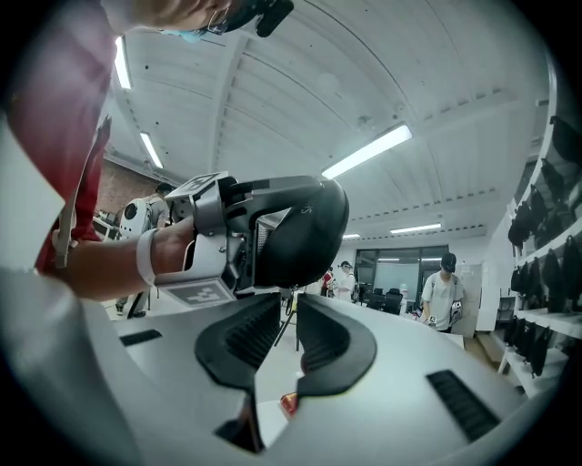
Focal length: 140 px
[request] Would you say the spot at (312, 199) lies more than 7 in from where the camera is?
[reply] No
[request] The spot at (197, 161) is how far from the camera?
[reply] Around 2.624 m.
